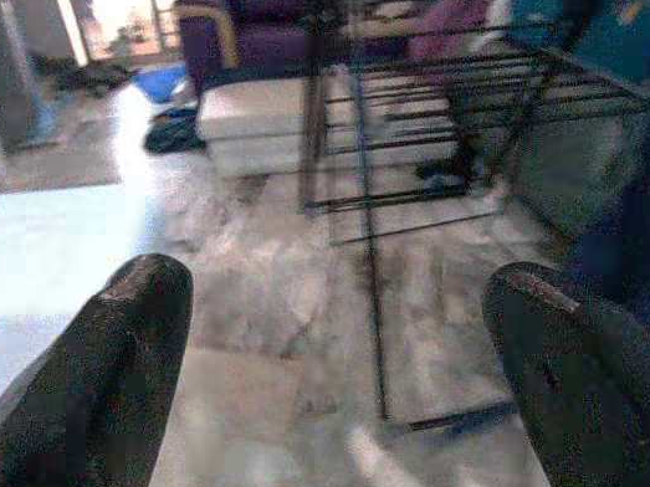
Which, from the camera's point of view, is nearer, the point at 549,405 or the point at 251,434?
the point at 549,405

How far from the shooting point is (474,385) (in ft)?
3.134

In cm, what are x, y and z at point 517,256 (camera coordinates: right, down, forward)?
(47.8, 3.3, 127.4)

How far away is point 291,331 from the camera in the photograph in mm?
1075

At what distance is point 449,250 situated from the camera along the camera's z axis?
1296 millimetres

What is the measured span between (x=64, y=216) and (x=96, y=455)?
0.772 feet

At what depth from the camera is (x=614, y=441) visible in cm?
6.6

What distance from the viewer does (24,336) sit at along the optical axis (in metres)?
0.193

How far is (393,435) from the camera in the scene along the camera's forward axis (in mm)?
877

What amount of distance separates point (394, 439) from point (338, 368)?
0.588ft

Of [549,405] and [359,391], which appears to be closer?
[549,405]

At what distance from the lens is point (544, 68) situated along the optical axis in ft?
3.618

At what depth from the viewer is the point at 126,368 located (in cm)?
6.7

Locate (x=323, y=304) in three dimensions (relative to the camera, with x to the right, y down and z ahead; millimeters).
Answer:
(-3, 139, 1138)

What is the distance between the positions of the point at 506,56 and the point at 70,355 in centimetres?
117.1

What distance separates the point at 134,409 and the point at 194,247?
1.287 meters

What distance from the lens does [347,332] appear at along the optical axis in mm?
1069

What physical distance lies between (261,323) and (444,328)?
1.278ft

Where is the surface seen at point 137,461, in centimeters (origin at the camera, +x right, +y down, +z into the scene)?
(-2.7, 3.2, 7.2)

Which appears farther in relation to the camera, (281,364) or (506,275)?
(281,364)

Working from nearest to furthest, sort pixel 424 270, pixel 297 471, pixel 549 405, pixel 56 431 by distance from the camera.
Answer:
pixel 56 431
pixel 549 405
pixel 297 471
pixel 424 270

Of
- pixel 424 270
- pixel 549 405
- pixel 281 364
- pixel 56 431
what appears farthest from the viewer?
pixel 424 270

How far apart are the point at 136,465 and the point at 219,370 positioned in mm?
964
